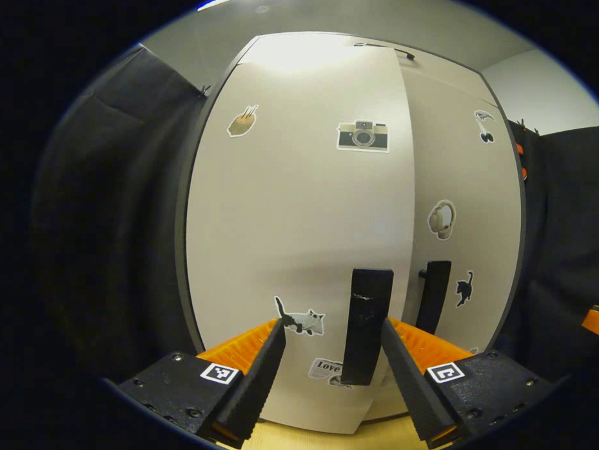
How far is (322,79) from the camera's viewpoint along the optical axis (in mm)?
160

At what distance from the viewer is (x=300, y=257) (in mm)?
155

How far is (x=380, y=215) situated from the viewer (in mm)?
139

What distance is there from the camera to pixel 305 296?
15.2cm

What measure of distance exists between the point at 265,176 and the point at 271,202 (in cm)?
2.6

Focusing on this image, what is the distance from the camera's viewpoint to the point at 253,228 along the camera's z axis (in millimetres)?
168

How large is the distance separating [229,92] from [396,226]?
0.250m

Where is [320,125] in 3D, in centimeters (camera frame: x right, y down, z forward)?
(1.5, -9.6, 15.6)

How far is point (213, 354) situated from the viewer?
81mm

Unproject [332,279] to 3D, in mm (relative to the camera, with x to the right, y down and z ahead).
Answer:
(24, 46, 146)

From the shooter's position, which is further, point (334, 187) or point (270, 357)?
point (334, 187)

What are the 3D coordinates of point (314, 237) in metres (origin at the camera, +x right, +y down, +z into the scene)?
(0.011, 0.010, 0.152)

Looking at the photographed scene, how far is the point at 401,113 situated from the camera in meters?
0.137

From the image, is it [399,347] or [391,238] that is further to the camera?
[391,238]

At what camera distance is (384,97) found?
0.464 feet

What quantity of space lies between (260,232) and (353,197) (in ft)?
0.261

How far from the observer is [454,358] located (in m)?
0.058

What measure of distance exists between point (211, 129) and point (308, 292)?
21.2cm

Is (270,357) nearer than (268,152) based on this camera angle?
Yes

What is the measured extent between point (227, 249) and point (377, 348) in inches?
6.26

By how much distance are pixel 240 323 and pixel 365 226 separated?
151mm
